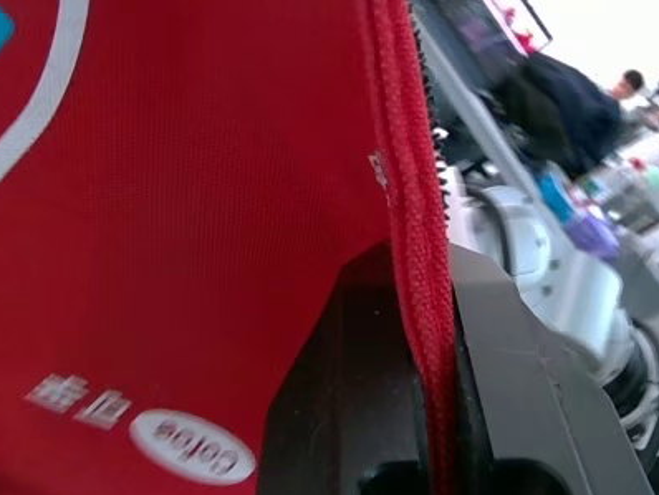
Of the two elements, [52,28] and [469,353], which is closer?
[469,353]

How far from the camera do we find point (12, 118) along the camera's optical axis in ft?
0.418

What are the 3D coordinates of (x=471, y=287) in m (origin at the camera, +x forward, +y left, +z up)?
(0.073, -0.016, -0.004)

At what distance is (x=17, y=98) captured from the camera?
12.5cm

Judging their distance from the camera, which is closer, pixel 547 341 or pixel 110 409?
pixel 547 341

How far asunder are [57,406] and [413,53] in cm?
14.3

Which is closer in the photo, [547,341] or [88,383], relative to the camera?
[547,341]

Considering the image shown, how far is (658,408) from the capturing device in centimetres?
34.3

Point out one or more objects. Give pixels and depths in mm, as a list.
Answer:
- red fabric [67, 217]: 132 mm

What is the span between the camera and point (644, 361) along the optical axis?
1.094ft

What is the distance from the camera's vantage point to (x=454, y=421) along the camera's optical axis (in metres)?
0.064

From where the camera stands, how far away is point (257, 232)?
0.109 m

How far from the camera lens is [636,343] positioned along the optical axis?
1.052ft

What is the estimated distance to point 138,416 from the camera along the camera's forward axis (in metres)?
0.159

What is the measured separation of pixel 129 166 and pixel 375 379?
0.238ft

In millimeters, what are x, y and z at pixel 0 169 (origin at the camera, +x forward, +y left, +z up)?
(135, 68, 16)

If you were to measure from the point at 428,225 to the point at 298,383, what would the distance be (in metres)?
0.020
